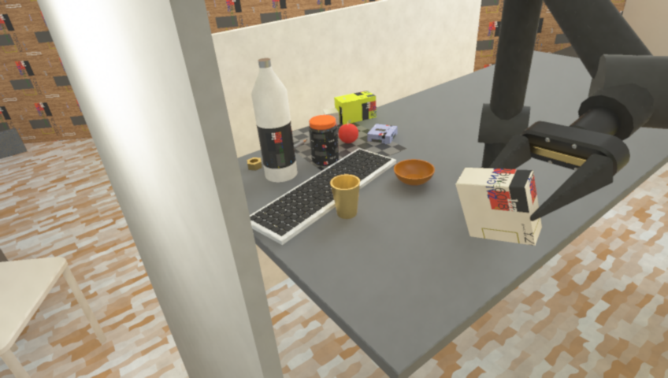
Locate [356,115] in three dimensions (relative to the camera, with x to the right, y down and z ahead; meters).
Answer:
(0.075, -0.248, 1.414)

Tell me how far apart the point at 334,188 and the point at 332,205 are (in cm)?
8.1

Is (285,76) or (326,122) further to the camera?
(285,76)

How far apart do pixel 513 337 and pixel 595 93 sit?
144.5 cm

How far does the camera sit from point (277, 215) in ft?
3.141

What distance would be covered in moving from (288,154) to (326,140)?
0.371 ft

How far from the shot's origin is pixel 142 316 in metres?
1.928

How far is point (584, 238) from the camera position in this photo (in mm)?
2191

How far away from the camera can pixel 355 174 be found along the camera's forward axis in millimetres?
1092

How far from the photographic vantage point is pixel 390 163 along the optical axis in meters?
1.138

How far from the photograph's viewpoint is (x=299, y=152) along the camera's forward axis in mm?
1260

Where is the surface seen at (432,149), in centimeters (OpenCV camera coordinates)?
(28.7, -11.6, 122.2)

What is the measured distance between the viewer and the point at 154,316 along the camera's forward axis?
192.7 cm

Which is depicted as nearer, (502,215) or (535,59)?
(502,215)

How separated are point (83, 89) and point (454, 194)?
80.6cm

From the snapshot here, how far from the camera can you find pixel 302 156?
1.237 meters

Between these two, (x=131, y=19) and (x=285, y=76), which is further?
(x=285, y=76)

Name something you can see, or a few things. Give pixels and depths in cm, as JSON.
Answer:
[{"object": "nut", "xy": [254, 164], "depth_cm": 117.1}, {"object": "box", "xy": [499, 204], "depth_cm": 45.0}, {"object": "keyboard", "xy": [315, 196], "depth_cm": 101.5}]
